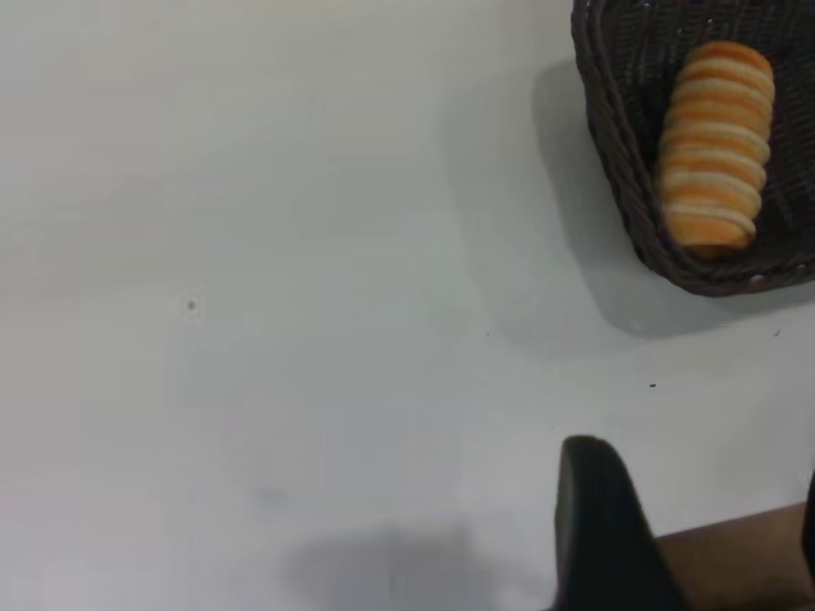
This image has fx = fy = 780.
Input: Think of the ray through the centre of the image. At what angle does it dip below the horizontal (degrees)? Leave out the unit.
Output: 75
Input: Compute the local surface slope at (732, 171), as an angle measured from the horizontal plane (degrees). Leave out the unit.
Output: 6
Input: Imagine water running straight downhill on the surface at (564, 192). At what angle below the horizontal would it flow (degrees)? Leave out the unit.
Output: 0
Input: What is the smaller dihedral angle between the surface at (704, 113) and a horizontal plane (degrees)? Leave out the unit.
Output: 20
